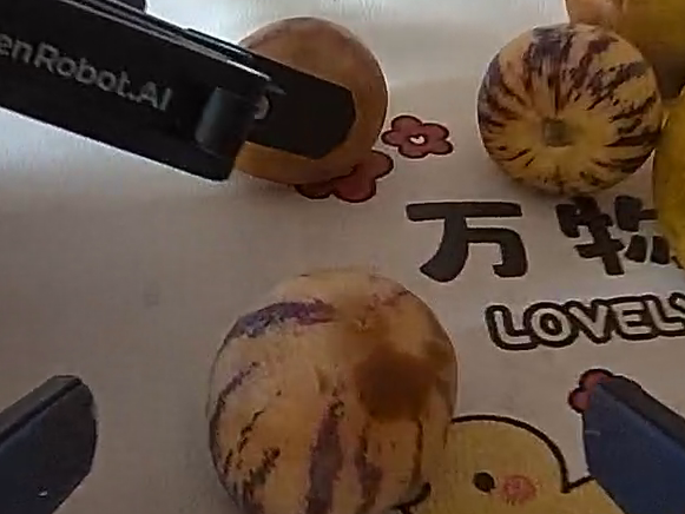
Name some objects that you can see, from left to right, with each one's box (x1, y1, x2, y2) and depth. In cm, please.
yellow-green potato-shaped fruit: [235, 17, 388, 186], 24.1 cm
yellow-green potato-shaped fruit: [476, 24, 664, 196], 23.3 cm

